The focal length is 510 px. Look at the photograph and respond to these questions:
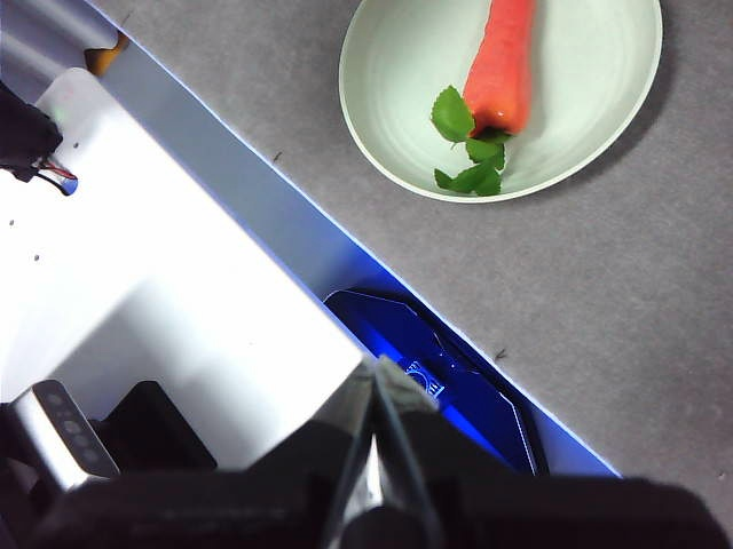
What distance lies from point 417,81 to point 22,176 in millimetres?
356

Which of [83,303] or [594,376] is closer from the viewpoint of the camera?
[594,376]

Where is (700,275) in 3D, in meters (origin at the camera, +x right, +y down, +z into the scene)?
(0.181, 0.001, 0.290)

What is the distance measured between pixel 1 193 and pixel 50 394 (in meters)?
0.250

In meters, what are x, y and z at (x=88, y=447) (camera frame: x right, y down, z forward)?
(-0.186, 0.114, 0.336)

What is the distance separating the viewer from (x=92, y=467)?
0.325 meters

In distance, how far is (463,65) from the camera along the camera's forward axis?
13.99 inches

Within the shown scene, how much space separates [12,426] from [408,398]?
1.135 feet

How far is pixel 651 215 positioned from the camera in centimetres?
30.3

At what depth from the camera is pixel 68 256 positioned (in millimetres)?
451

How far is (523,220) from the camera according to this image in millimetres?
327

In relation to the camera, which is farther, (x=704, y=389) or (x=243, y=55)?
(x=243, y=55)

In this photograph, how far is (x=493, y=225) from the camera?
333 millimetres

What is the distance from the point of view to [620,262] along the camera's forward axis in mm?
304

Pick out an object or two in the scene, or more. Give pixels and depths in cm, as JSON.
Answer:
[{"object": "plate", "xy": [596, 80], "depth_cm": 32.3}]

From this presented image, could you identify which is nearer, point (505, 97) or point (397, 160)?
point (505, 97)

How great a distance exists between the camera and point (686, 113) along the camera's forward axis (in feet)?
1.006

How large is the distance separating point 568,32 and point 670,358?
0.212m
